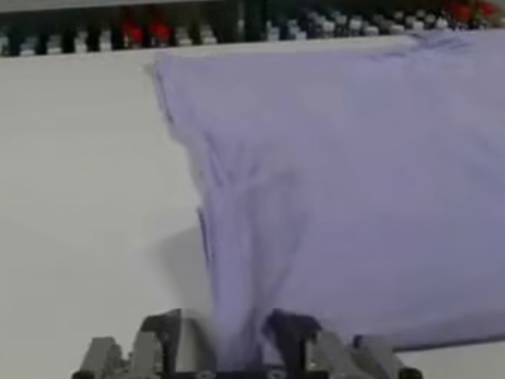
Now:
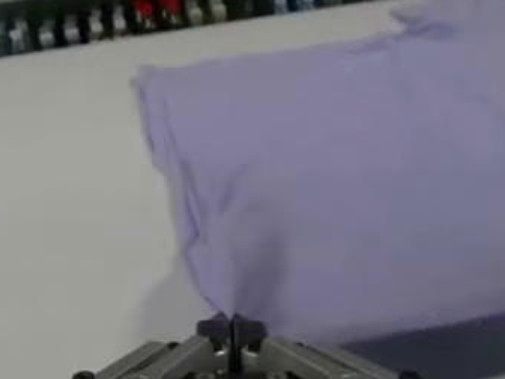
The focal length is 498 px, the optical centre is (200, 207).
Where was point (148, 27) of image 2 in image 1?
[137, 48]
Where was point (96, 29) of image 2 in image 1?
[81, 49]
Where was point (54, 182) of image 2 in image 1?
out of view
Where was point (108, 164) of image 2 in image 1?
[67, 187]
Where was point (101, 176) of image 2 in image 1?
[55, 201]
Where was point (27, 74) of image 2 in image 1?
out of view
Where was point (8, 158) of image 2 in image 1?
out of view
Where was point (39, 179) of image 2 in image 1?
out of view
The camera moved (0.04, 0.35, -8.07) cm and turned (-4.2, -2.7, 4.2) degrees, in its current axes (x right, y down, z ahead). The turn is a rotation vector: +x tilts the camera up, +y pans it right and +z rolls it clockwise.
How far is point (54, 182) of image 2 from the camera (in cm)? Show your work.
Same point in image 1: out of view, so can't triangulate
Estimated depth ≈ 42.7 cm
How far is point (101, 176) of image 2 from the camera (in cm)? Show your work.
Same point in image 1: (55, 201)
Lens distortion: small
With the camera's turn undone = (55, 201) rotated by (4.2, 2.7, -4.2) degrees = (78, 174)
Parallax in x = 78 − 101 = -23 px
Pixels from centre = 78 − 200 = -122 px
Depth = (focal length × move right − pixels from centre × move ahead) ÷ parallax = (498 × 0.04 − (-122) × (-8.07)) ÷ (-23) = (19.92 − 984.54) ÷ (-23) = -964.62 ÷ (-23) = 41.9 cm
